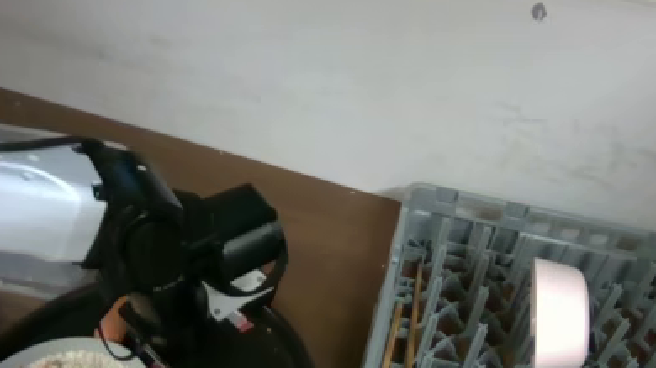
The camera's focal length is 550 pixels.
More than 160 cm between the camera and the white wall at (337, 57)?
No.
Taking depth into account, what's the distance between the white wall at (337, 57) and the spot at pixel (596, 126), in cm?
35.5 cm.
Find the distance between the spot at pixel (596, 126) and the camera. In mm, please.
681 mm.
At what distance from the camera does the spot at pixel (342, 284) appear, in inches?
28.3 in.
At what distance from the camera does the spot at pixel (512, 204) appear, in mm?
715 mm.
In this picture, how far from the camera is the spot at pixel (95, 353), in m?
0.595 m.
